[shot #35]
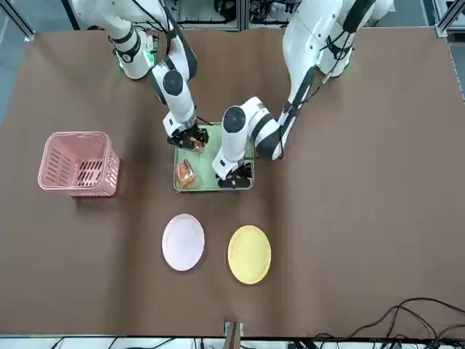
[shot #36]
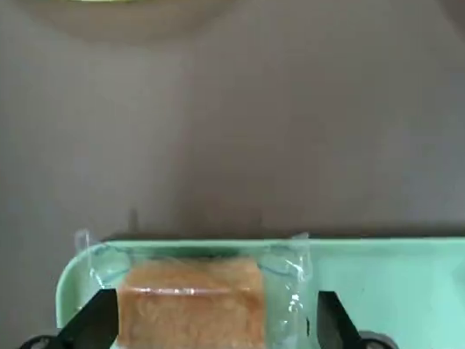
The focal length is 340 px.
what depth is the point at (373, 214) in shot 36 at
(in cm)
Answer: Roughly 20.1 cm.
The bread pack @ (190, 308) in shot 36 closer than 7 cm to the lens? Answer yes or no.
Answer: No.
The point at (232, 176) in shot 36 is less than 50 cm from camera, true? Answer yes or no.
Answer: Yes.
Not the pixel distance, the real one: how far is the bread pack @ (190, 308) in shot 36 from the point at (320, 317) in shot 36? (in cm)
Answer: Roughly 6.0 cm.
